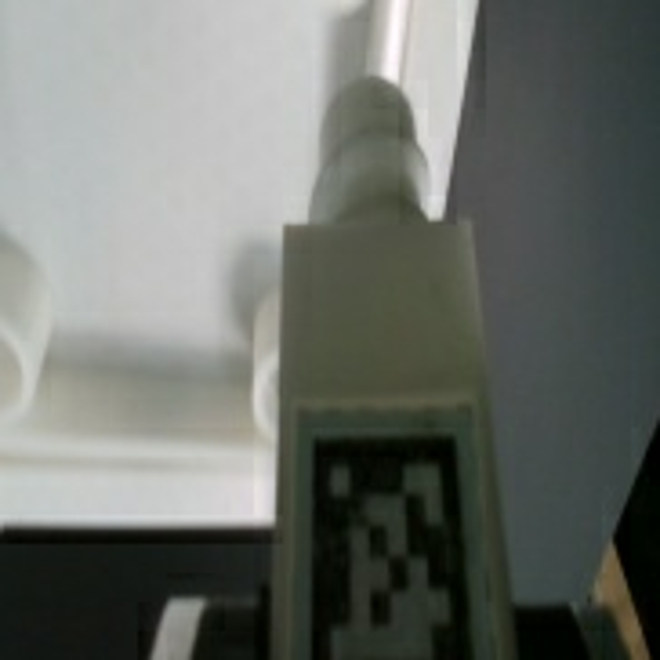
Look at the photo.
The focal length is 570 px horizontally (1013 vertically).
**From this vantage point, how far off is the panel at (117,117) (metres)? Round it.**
0.21 m

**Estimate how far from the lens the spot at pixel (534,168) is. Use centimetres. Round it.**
24 cm

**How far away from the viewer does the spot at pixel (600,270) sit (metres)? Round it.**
0.26 m

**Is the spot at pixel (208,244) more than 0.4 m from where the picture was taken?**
no

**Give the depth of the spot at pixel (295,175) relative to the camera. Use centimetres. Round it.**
23 cm

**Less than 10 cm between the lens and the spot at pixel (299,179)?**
no

